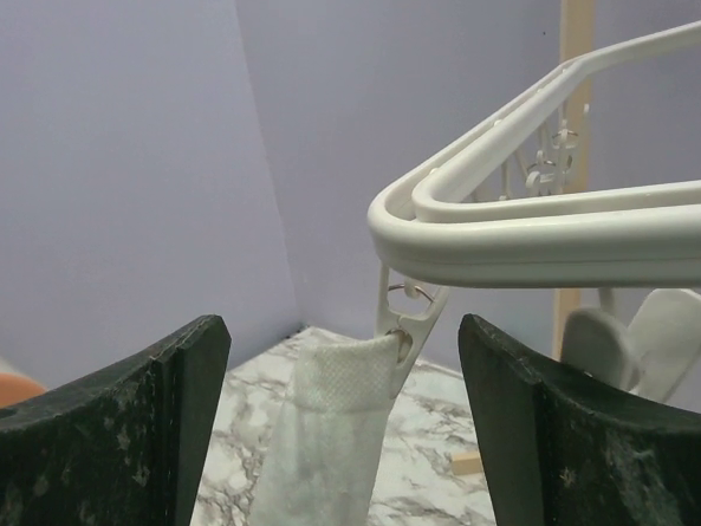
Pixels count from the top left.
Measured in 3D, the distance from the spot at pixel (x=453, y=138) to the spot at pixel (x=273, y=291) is 52.4 centimeters.
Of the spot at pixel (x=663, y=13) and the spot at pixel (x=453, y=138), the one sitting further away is the spot at pixel (x=453, y=138).
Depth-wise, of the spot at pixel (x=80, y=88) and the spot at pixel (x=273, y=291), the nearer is the spot at pixel (x=80, y=88).
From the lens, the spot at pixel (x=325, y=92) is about 75.8 centimeters away.
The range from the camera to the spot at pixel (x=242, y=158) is 89.1 centimeters.
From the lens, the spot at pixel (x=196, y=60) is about 79.7 centimeters away.
